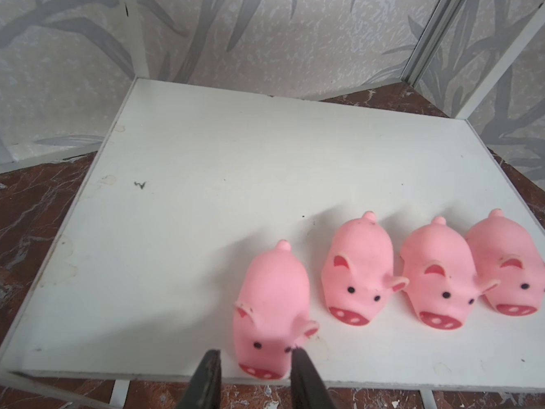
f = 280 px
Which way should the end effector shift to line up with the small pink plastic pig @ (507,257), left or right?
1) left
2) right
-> 2)
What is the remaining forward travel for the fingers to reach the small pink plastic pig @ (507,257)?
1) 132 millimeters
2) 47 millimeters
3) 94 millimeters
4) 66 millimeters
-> 2)
